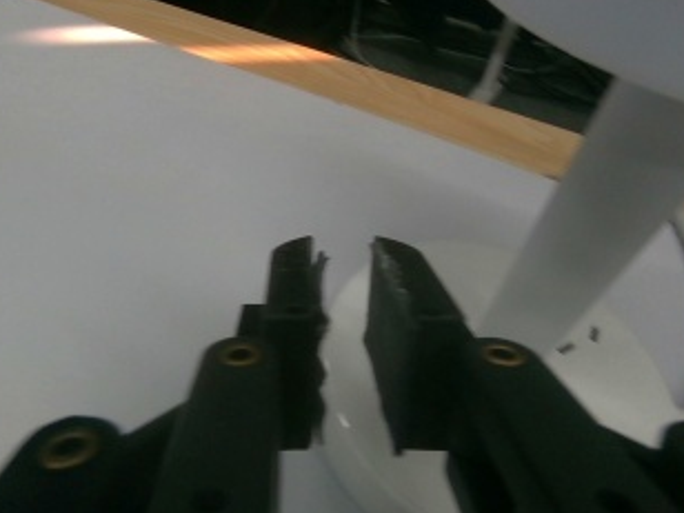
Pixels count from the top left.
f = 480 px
relative depth the spot at (x=349, y=329) wrt the slanted stem near (x=620, y=198): 65 millimetres
relative depth the spot at (x=514, y=94) wrt the spot at (x=161, y=32): 1173 millimetres
relative depth the spot at (x=483, y=16) wrt the spot at (x=185, y=200): 1370 millimetres
relative depth the spot at (x=542, y=74) wrt the spot at (x=547, y=236): 1498 millimetres
